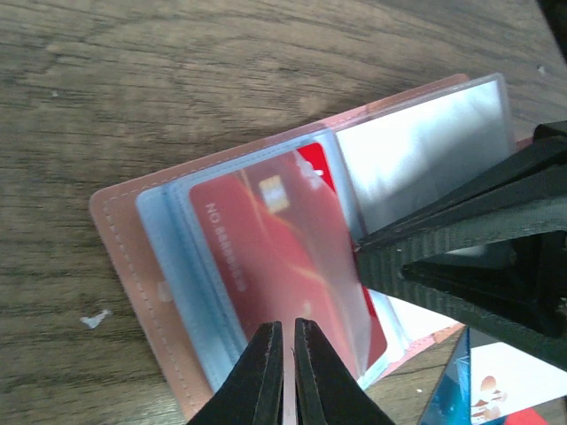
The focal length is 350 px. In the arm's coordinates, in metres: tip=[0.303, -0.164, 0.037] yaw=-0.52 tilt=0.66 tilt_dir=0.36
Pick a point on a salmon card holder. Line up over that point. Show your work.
Salmon card holder: at (115, 239)
Going straight down, the gripper lands at: (254, 320)
Offset right in the picture ~ -0.043 m
Offset up in the picture ~ 0.028 m
Picture right, in the arm's axes = (cos(yaw), sin(yaw)) = (cos(-0.52), sin(-0.52)) = (0.868, -0.497)
Picture up, in the arm's axes = (-sin(yaw), cos(yaw)) = (0.497, 0.868)
Move = offset right * picture right + offset up * picture up = -0.043 * (0.868, -0.497) + 0.028 * (0.497, 0.868) = (-0.023, 0.046) m
New position = tip + move = (0.303, -0.164) + (-0.023, 0.046) = (0.280, -0.118) m
Length of the move = sqrt((-0.023)**2 + 0.046**2) = 0.051 m
Lined up to begin with (within 0.02 m)? 0.051 >= 0.02, so no
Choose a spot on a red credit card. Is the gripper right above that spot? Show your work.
Red credit card: at (266, 239)
Going straight down, the gripper lands at: (254, 320)
Offset right in the picture ~ -0.001 m
Offset up in the picture ~ 0.028 m
Picture right, in the arm's axes = (cos(yaw), sin(yaw)) = (cos(-0.52), sin(-0.52)) = (0.868, -0.497)
Picture up, in the arm's axes = (-sin(yaw), cos(yaw)) = (0.497, 0.868)
Move = offset right * picture right + offset up * picture up = -0.001 * (0.868, -0.497) + 0.028 * (0.497, 0.868) = (0.013, 0.025) m
New position = tip + move = (0.303, -0.164) + (0.013, 0.025) = (0.316, -0.139) m
Length of the move = sqrt(0.013**2 + 0.025**2) = 0.028 m
Lined up (within 0.02 m)? 0.028 >= 0.02, so no
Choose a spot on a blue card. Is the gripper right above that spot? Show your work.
Blue card: at (452, 390)
Going straight down, the gripper lands at: (254, 320)
Offset right in the picture ~ 0.097 m
Offset up in the picture ~ -0.043 m
Picture right, in the arm's axes = (cos(yaw), sin(yaw)) = (cos(-0.52), sin(-0.52)) = (0.868, -0.497)
Picture up, in the arm's axes = (-sin(yaw), cos(yaw)) = (0.497, 0.868)
Move = offset right * picture right + offset up * picture up = 0.097 * (0.868, -0.497) + (-0.043) * (0.497, 0.868) = (0.063, -0.086) m
New position = tip + move = (0.303, -0.164) + (0.063, -0.086) = (0.366, -0.250) m
Length of the move = sqrt(0.063**2 + (-0.086)**2) = 0.107 m
Lined up (within 0.02 m)? 0.107 >= 0.02, so no
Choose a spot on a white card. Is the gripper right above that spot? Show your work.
White card: at (518, 372)
Going straight down, the gripper lands at: (254, 320)
Offset right in the picture ~ 0.145 m
Offset up in the picture ~ -0.044 m
Picture right, in the arm's axes = (cos(yaw), sin(yaw)) = (cos(-0.52), sin(-0.52)) = (0.868, -0.497)
Picture up, in the arm's axes = (-sin(yaw), cos(yaw)) = (0.497, 0.868)
Move = offset right * picture right + offset up * picture up = 0.145 * (0.868, -0.497) + (-0.044) * (0.497, 0.868) = (0.104, -0.110) m
New position = tip + move = (0.303, -0.164) + (0.104, -0.110) = (0.407, -0.274) m
Length of the move = sqrt(0.104**2 + (-0.110)**2) = 0.151 m
Lined up (within 0.02 m)? 0.151 >= 0.02, so no
